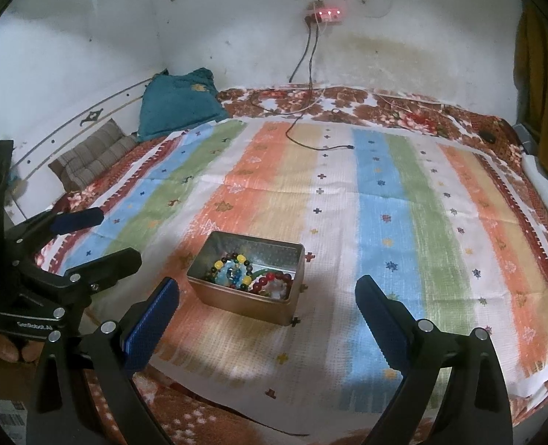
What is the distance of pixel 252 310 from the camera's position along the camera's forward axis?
27.1cm

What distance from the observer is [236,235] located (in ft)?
1.063

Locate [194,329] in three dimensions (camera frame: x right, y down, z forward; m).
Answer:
(-0.109, 0.148, 0.273)

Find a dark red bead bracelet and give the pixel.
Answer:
[274, 282]

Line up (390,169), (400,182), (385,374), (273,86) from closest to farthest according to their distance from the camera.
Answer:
(385,374) → (400,182) → (390,169) → (273,86)

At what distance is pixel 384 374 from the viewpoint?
0.674ft

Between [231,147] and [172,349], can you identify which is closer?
[172,349]

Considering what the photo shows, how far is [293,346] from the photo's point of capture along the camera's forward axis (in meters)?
0.251

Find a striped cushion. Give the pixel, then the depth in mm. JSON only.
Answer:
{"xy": [95, 154], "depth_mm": 658}

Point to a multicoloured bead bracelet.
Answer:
(235, 271)

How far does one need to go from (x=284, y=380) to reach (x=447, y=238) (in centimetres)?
38.7

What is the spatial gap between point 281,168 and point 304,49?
0.759 metres

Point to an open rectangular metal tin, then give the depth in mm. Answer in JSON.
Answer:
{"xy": [235, 303], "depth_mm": 272}

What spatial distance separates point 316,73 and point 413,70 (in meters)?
0.492

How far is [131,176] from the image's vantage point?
0.612 metres

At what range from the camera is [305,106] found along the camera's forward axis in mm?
859

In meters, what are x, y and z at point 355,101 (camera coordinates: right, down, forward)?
(0.357, -0.525, 0.841)

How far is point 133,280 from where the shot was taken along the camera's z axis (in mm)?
329

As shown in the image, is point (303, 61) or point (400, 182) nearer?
point (400, 182)

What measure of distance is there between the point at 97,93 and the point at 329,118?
1.081 metres

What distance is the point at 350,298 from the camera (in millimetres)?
293
